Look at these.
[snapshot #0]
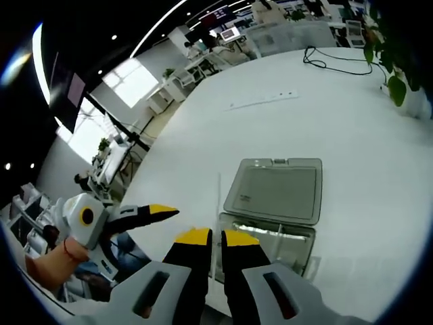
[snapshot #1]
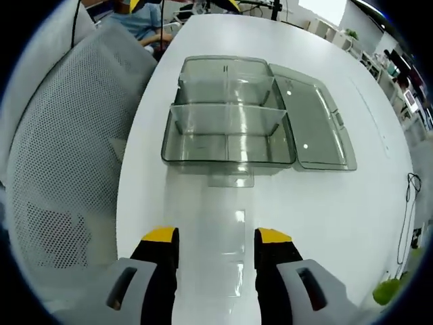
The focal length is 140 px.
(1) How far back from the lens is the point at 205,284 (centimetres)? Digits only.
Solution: 11.3
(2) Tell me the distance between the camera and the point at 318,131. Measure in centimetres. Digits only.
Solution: 14.4
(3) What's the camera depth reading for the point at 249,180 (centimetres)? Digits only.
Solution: 10.8
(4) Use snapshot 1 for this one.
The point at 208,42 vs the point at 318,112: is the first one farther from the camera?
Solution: Yep.
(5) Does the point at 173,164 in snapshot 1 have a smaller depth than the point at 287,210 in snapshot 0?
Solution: Yep.
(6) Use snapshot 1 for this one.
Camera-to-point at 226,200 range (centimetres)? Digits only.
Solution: 14.3
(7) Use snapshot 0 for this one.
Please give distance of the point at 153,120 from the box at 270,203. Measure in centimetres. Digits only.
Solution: 516.7
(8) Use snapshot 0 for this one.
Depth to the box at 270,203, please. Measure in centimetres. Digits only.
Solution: 21.5
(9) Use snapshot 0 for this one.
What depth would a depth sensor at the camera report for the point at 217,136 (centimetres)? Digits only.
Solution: 44.9
